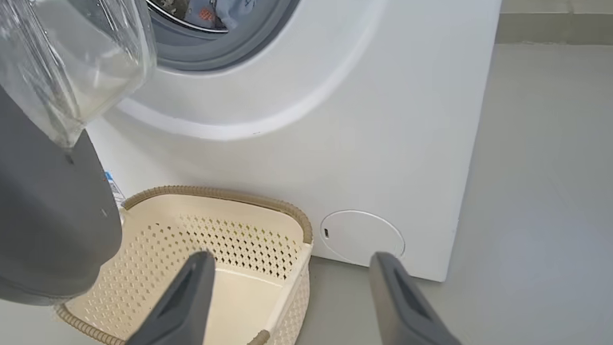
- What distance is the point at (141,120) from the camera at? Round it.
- 47 centimeters.
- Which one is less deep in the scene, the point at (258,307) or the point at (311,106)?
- The point at (311,106).
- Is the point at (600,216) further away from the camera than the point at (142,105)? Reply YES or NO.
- YES.
